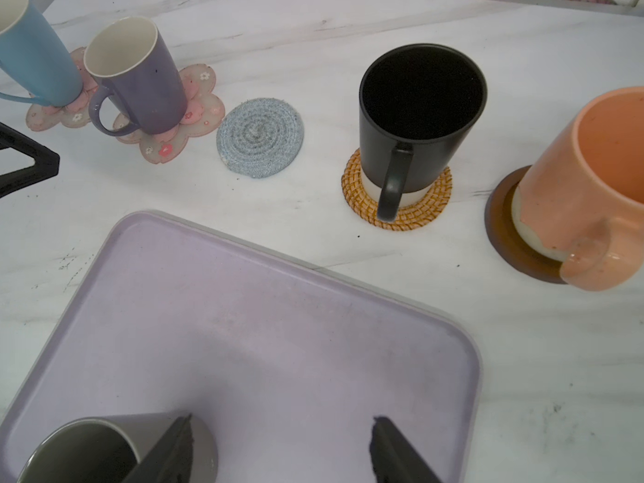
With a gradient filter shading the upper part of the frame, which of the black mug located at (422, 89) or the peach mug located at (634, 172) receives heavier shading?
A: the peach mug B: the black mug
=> B
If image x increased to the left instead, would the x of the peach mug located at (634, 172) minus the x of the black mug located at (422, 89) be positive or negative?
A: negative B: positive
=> A
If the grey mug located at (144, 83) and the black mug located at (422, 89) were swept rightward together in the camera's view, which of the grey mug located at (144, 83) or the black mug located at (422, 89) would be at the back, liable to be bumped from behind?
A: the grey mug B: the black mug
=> A
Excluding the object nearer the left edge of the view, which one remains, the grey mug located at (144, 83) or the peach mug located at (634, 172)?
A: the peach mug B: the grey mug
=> A
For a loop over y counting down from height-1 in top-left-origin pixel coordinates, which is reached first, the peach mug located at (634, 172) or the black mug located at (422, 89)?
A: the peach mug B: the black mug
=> A
